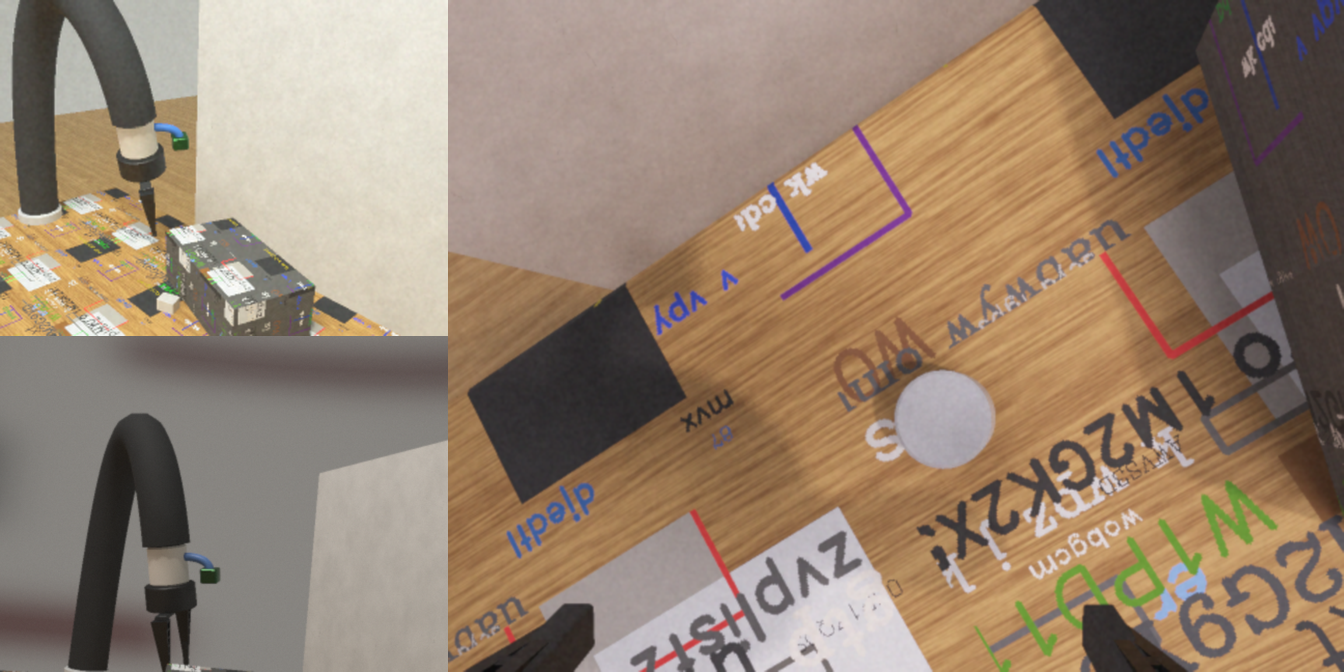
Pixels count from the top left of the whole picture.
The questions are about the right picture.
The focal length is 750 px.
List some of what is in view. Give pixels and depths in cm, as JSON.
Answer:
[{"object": "cylinder", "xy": [944, 419], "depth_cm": 19.2}]

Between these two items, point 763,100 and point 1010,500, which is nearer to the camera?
point 1010,500

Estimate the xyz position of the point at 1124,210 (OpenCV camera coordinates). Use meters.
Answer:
(0.063, -0.034, 0.207)

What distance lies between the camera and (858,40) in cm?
74.8

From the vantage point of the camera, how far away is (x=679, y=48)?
61.4 centimetres

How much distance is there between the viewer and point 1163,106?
207 millimetres

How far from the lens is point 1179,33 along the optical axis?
0.208 m

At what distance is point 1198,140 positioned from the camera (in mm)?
205

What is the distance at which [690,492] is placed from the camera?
0.739 ft

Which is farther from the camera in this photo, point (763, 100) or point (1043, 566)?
point (763, 100)

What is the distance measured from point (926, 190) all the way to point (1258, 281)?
9.3cm

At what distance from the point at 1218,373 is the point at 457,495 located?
23.2cm

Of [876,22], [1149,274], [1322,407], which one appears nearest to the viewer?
[1322,407]

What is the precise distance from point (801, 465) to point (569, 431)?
2.98 inches

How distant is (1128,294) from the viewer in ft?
0.674

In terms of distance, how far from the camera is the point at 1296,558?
19.3cm

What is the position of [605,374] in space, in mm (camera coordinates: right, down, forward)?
(-90, 12, 233)

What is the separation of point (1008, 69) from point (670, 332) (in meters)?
0.127
